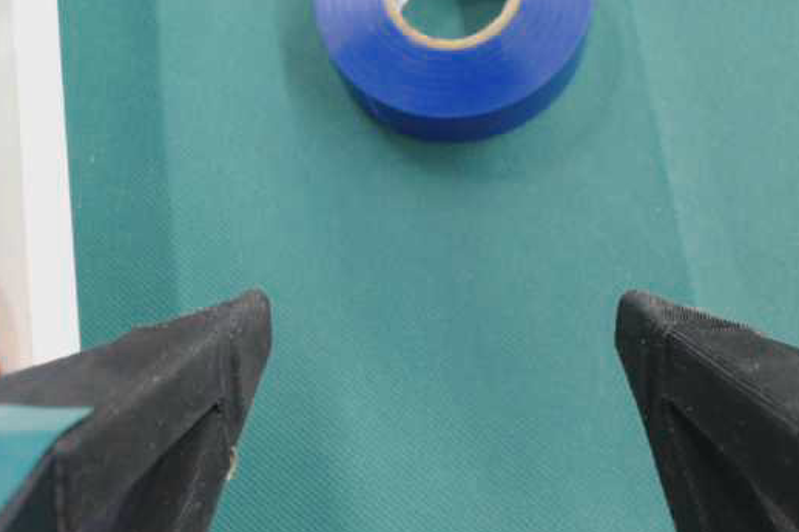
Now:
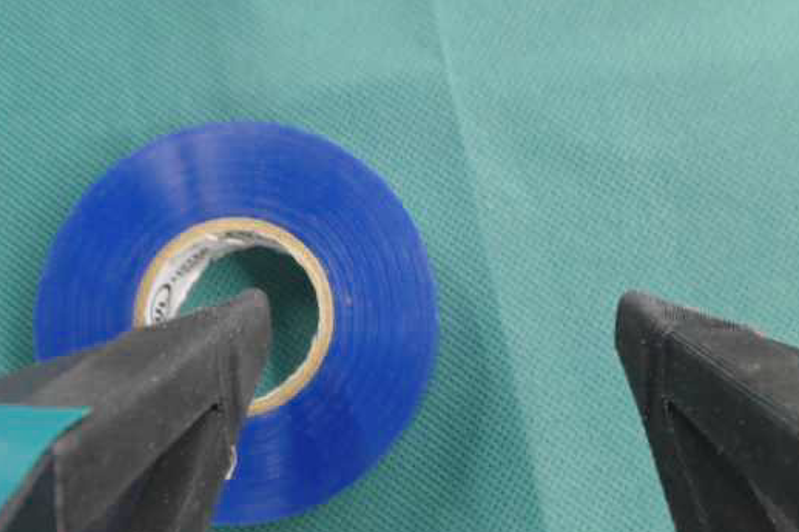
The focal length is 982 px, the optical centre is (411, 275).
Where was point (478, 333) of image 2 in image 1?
[618, 29]
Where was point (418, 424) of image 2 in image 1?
[573, 87]
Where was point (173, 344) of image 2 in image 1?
on the gripper
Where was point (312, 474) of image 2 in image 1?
[504, 86]
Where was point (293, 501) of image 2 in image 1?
[491, 104]
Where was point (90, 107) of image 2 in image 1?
out of view
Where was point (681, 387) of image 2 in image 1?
on the gripper
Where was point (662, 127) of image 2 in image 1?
out of view
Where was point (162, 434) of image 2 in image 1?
on the gripper
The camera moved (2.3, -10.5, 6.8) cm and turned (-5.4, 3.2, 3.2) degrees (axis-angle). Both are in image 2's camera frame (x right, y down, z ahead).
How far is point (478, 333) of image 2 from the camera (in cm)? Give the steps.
In image 1: (618, 29)
Lens distortion: small
Without the rotation = (618, 29) rotated by (5.4, -3.2, -3.2) degrees = (550, -79)
Shift in y = -79 − 333 = -412 px
Pixels from centre = -79 − 275 = -354 px
Depth = (focal length × move down − pixels from centre × move ahead) ÷ shift = (982 × (-10.5) − (-354) × 6.8) ÷ (-412) = (-10311 − (-2407.2)) ÷ (-412) = -7903.8 ÷ (-412) = 19.2 cm
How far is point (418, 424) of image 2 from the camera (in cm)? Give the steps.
In image 1: (573, 87)
Lens distortion: small
Without the rotation = (573, 87) rotated by (5.4, -3.2, -3.2) degrees = (507, -17)
Shift in y = -17 − 424 = -441 px
Pixels from centre = -17 − 275 = -292 px
Depth = (focal length × move down − pixels from centre × move ahead) ÷ shift = (982 × (-10.5) − (-292) × 6.8) ÷ (-441) = (-10311 − (-1985.6)) ÷ (-441) = -8325.4 ÷ (-441) = 18.9 cm
